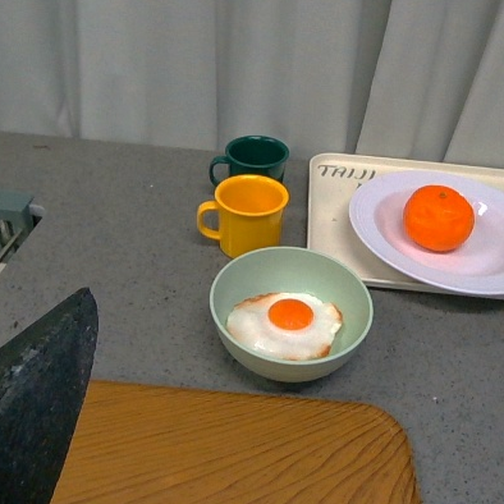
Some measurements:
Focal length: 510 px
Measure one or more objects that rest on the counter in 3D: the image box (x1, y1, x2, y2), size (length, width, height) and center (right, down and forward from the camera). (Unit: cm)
green bowl: [210, 247, 374, 382]; [13.3, 12.9, 5.4]; [3.1, 6.1, 44.5] cm

